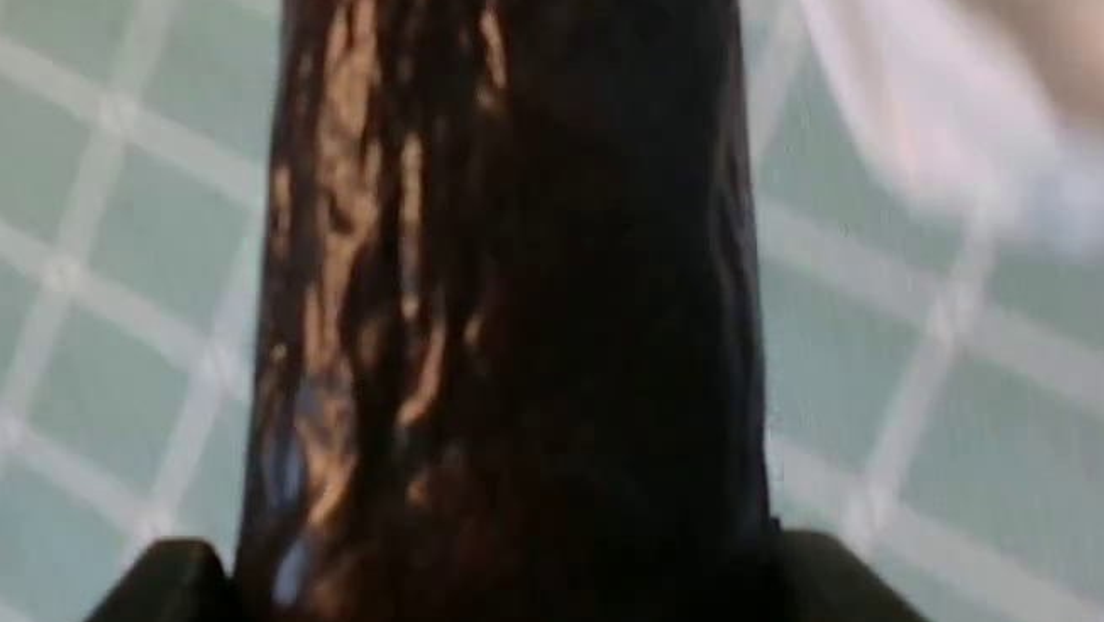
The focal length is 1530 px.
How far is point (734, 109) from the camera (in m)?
0.100
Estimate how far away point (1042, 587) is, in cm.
29.5
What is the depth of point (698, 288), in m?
0.094
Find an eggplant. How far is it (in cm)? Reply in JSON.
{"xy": [507, 573], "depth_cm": 8.7}
